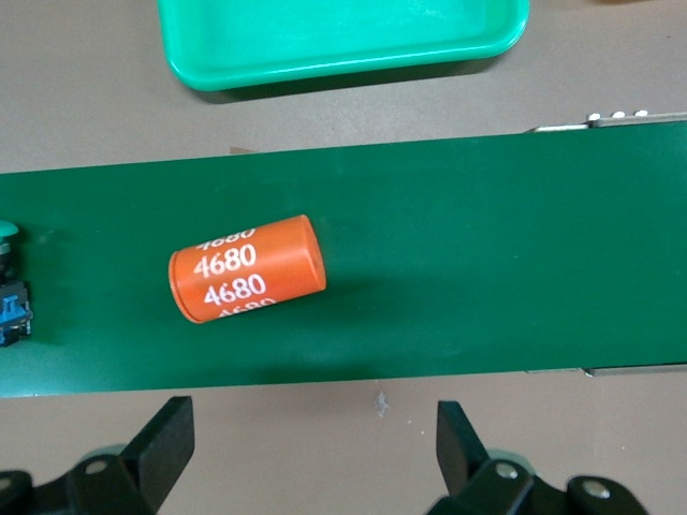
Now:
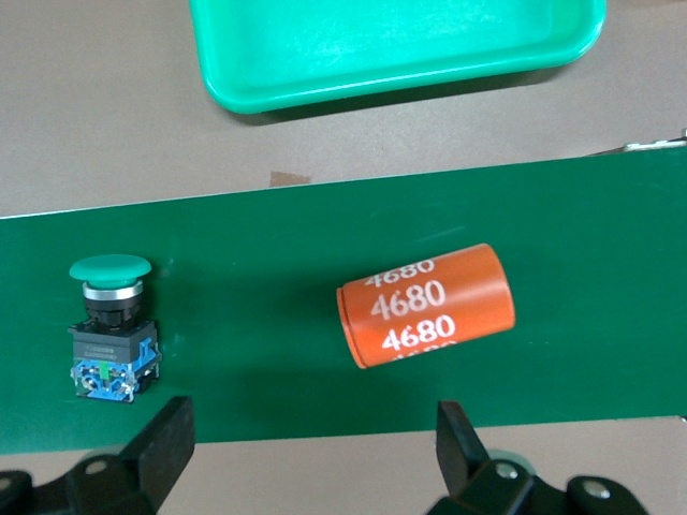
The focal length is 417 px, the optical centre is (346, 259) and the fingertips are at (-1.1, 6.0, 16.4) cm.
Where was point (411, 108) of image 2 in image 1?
[359, 92]
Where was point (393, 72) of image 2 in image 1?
[342, 57]
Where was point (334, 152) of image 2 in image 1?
[289, 131]
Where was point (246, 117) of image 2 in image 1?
[207, 95]
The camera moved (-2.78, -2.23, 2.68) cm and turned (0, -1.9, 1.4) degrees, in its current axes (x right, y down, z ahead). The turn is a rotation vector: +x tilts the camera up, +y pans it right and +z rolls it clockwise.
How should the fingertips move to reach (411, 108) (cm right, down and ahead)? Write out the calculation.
Match in image 1: (359, 92)
Lens distortion: small
With the camera's turn undone = (359, 92) rotated by (0, 1.9, -1.4) degrees = (369, 91)
Disparity in x = 369 - 411 = -42 px
Pixels from centre = 369 - 346 = 23 px
Depth = (focal length * move right - pixels from centre * move ahead) / disparity = (417 * (-2.78) - 23 * 2.68) / (-42) = (-1159.26 - 61.64) / (-42) = -1220.9 / (-42) = 29.1 cm
Right of the camera = (x - centre x) * depth / focal length = (411 - 346) * 29.1 / 417 = 4.5 cm
Down from the camera = (y - centre y) * depth / focal length = (108 - 259) * 29.1 / 417 = -10.5 cm
From the fingertips = (right, down, depth) - fingertips = (4.5, -10.5, 29.1) - (-1.1, 6.0, 16.4) = (5.6, -16.5, 12.7) cm
Between the fingers? no
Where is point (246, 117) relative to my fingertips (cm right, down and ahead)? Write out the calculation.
Match in image 1: (207, 95)
Lens distortion: small
With the camera's turn undone = (207, 95) rotated by (0, 1.9, -1.4) degrees = (218, 100)
Disparity in x = 218 - 246 = -28 px
Pixels from centre = 218 - 346 = -128 px
Depth = (focal length * move right - pixels from centre * move ahead) / disparity = (417 * (-2.78) - (-128) * 2.68) / (-28) = (-1159.26 - (-343.04)) / (-28) = -816.22 / (-28) = 29.2 cm
Right of the camera = (x - centre x) * depth / focal length = (246 - 346) * 29.2 / 417 = -7.0 cm
Down from the camera = (y - centre y) * depth / focal length = (117 - 259) * 29.2 / 417 = -9.9 cm
From the fingertips = (right, down, depth) - fingertips = (-7.0, -9.9, 29.2) - (-1.1, 6.0, 16.4) = (-5.9, -15.9, 12.8) cm
Between the fingers? no
